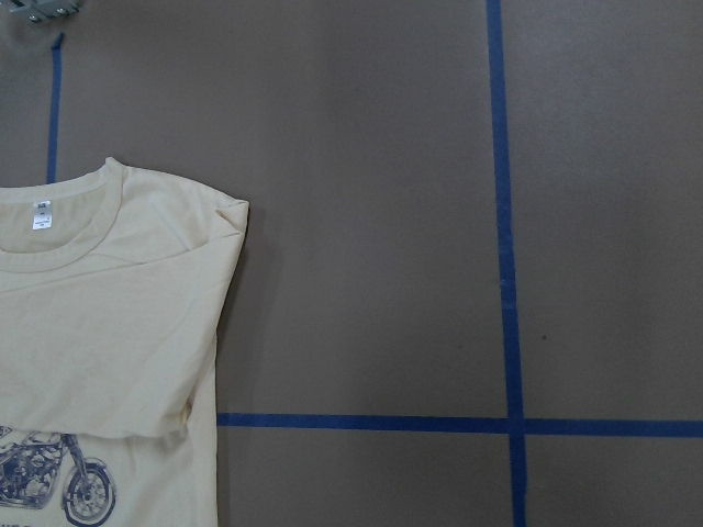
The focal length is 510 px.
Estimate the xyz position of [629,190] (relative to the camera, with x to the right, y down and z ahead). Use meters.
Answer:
(0.179, -0.046, 0.328)

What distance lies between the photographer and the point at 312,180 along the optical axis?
393 millimetres

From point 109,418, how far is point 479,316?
0.30m

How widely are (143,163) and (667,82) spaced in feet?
1.32

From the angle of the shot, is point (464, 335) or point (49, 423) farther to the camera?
point (49, 423)

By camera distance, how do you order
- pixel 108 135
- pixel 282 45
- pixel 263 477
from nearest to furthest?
pixel 263 477
pixel 282 45
pixel 108 135

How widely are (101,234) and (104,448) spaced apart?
7.09 inches

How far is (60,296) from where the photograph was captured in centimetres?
44.7

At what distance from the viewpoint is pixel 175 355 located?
387mm

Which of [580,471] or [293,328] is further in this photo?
[293,328]

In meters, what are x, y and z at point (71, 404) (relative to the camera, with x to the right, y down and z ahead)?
(-0.235, 0.120, 0.425)

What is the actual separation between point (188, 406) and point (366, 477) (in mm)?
146

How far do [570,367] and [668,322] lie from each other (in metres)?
0.06

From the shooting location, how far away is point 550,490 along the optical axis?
32.0 cm

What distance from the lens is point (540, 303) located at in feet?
1.10

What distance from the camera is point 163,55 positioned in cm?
44.9

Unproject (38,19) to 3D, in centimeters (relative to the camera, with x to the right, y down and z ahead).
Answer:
(-30.1, -23.3, 48.4)

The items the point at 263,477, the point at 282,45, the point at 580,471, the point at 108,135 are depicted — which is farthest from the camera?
the point at 108,135

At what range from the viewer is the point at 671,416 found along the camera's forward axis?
0.31 meters

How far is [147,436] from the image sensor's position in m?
0.37

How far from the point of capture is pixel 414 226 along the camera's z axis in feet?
1.20

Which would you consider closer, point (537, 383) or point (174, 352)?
point (537, 383)

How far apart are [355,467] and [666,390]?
0.21 metres
